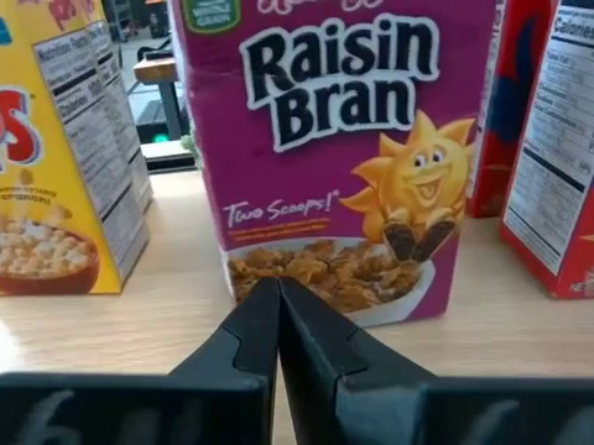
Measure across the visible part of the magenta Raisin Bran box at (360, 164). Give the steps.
Real size: about 7.3 cm
Edges: (203, 164), (474, 164)
Size in the image = 474 - 203 = 271 px
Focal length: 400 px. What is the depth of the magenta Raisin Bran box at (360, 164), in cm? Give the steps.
Distance = focal length * real size / size in the image = 400 * 7.3 / 271 = 10.8 cm
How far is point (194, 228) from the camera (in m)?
0.216
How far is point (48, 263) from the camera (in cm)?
16.9
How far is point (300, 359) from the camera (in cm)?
7.9
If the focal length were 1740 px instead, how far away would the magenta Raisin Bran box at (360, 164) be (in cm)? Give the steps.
Distance = focal length * real size / size in the image = 1740 * 7.3 / 271 = 46.9 cm
